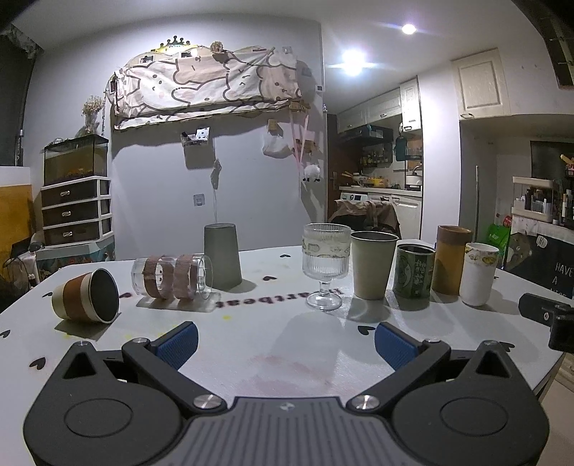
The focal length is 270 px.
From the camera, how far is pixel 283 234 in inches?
54.11

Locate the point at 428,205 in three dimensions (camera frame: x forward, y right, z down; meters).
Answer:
(1.904, 1.137, -0.449)

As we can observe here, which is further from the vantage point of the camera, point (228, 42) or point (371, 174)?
point (371, 174)

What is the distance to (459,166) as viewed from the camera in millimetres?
1513

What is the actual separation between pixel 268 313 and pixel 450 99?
202.5cm

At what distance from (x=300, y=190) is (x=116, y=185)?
0.94 meters

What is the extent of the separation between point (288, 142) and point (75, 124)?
114.5cm

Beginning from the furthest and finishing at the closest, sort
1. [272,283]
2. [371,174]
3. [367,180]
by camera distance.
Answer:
[371,174], [367,180], [272,283]

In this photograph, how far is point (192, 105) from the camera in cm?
105.0

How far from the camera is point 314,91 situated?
3.958 ft

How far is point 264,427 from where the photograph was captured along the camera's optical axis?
51mm

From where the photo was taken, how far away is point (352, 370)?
0.845 ft

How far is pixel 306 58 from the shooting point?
114.4 cm

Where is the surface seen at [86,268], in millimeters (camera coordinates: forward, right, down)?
(583, -543, 17)

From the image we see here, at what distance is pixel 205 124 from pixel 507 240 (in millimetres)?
2039

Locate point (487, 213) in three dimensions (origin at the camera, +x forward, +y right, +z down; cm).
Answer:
(164.1, 156.9, -37.6)

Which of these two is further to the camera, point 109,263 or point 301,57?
point 301,57

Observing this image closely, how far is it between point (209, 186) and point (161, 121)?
0.41m

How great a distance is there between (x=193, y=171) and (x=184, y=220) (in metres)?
0.24

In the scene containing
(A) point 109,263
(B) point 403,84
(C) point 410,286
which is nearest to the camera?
(C) point 410,286

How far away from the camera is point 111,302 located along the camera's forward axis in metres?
0.35

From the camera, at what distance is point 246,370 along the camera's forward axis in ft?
0.85

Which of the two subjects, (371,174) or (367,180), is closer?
(367,180)
